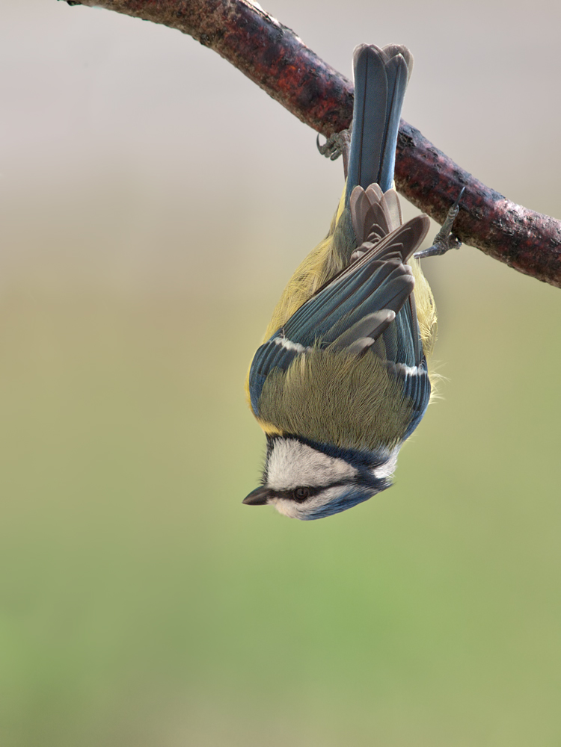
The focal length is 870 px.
Operator: Report the depth value at the blue tit at column 348, row 329. (Unit: centimeters)
Robot: Around 19.2 cm.
Operator: Report the depth value at point column 345, row 82. (Unit: centimeters)
Robot: Around 18.8 cm.
Operator: Report the depth value at point column 383, row 112. (Unit: centimeters)
Robot: Around 18.7 cm.
Operator: Report the depth value at point column 411, row 387. (Unit: centimeters)
Robot: Around 19.9 cm.
Operator: Report the depth value at point column 417, row 163. (Unit: centimeters)
Robot: Around 19.0 cm.
Operator: Q: distance between point column 345, row 82 and the blue tit at column 348, row 329? (Unit: centimeters)
Robot: I get 5.3 cm.
